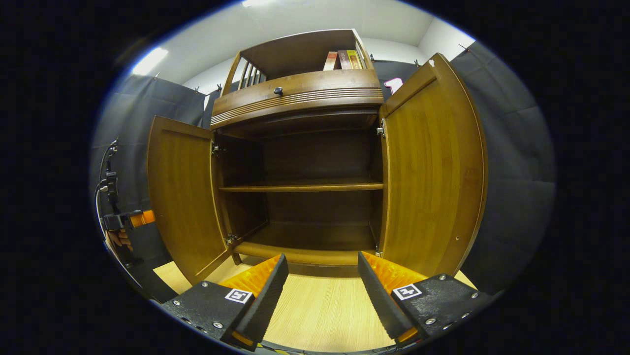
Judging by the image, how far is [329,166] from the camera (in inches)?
33.05

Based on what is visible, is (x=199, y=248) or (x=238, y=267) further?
(x=238, y=267)

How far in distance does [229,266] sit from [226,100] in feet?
2.603

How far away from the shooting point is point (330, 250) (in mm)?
550

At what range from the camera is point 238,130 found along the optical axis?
0.515m

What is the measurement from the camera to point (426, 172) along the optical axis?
0.193 m

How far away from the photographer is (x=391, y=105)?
11.12 inches

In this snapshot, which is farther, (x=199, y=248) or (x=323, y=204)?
(x=323, y=204)

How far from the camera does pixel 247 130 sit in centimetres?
56.2

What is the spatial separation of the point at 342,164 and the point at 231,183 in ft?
1.831

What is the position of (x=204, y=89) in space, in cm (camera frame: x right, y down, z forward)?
(-120.1, -111.5, 106.5)

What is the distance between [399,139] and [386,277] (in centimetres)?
29.1

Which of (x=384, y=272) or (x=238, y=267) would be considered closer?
(x=384, y=272)

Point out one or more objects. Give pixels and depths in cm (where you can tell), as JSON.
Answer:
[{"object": "dark shelves", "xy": [299, 188], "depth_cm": 45.5}, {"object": "black knob", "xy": [278, 90], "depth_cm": 38.3}, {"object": "brown wooden shoe cabinet", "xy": [299, 94], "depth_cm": 39.8}, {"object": "light wood floor", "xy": [320, 315]}]

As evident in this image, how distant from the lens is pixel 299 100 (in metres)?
0.400

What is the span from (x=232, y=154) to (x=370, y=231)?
751 mm

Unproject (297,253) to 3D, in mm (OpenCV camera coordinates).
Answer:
(-70, 304, 532)

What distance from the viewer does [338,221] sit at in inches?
34.40
